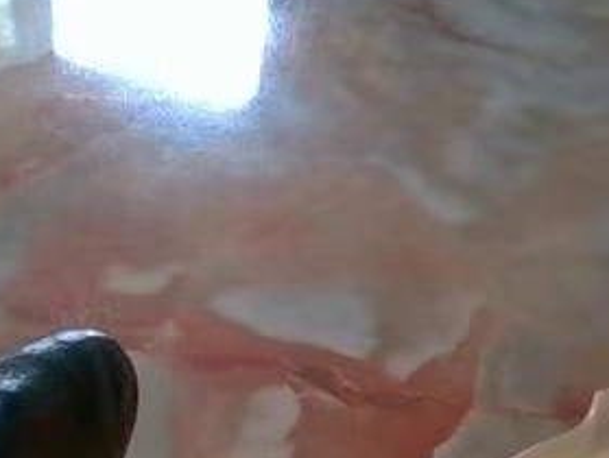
Q1. Estimate, in the real 3D scene, the distance from pixel <572, 310> to pixel <249, 131>. (Unit: millimetres)
A1. 90

Q2. which is deeper pixel <273, 374> or pixel <385, 236>
A2. pixel <385, 236>

Q3. Estimate the camera's range to pixel <249, 131>. (Unit: millimetres)
A3. 222

